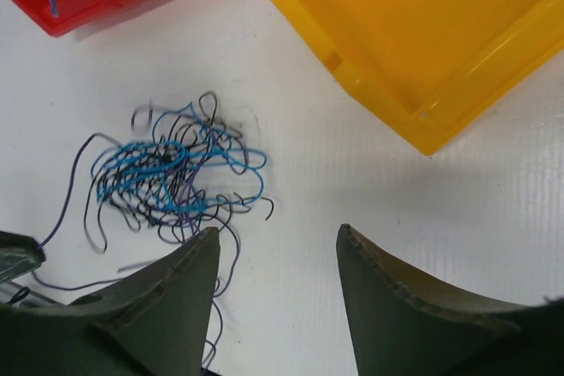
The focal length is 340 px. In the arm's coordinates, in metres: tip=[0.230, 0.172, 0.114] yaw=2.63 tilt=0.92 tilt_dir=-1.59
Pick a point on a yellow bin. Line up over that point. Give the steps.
Yellow bin: pixel (426, 58)
Spot straight below the gripper: (352, 200)
Gap right in the image ≈ 0.045 m
Gap up in the image ≈ 0.089 m
Image right, in the arm's axes = (cos(yaw), sin(yaw)) = (cos(2.63), sin(2.63)) = (-0.872, 0.490)
Image up, in the arm's axes = (-sin(yaw), cos(yaw)) = (-0.490, -0.872)
Move = gap right × image right + gap up × image up = 0.045 × (-0.872, 0.490) + 0.089 × (-0.490, -0.872) = (-0.083, -0.056) m
Goal = tip + move = (0.230, 0.172) + (-0.083, -0.056) = (0.147, 0.116) m
Distance to move = √((-0.083)² + (-0.056)²) = 0.100 m
Already lined up (within 0.02 m)? 0.100 ≥ 0.02, so no
